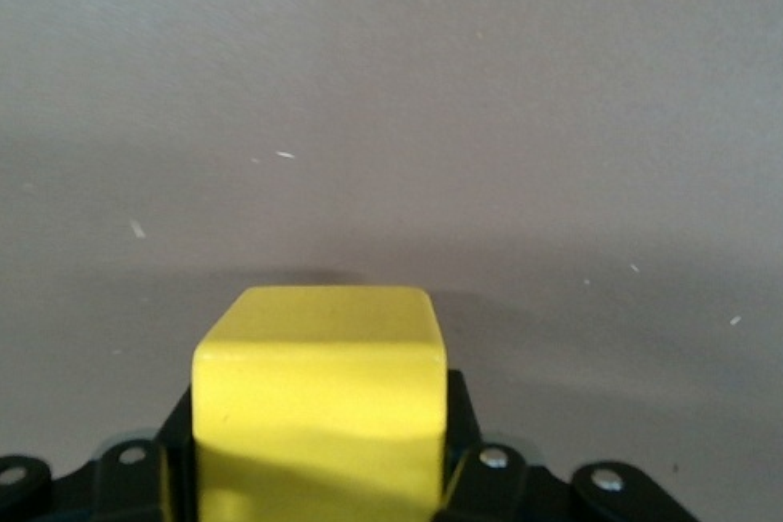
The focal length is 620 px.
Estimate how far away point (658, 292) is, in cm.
19.2
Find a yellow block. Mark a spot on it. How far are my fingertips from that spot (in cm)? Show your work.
Where the fingertips would meet: pixel (334, 404), depth ≈ 16.4 cm
Yellow block: pixel (319, 380), depth ≈ 11.9 cm
Ahead = object depth - fingertip depth = 11.9 - 16.4 = -4.5 cm
Right of the fingertips ≈ 0.0 cm
Down from the fingertips ≈ -2.1 cm
Distance = √(ahead² + right² + down²) = √((-4.5)² + 0.0² + (-2.1)²) = 5.0 cm
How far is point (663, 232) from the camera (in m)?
0.190
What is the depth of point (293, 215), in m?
0.193
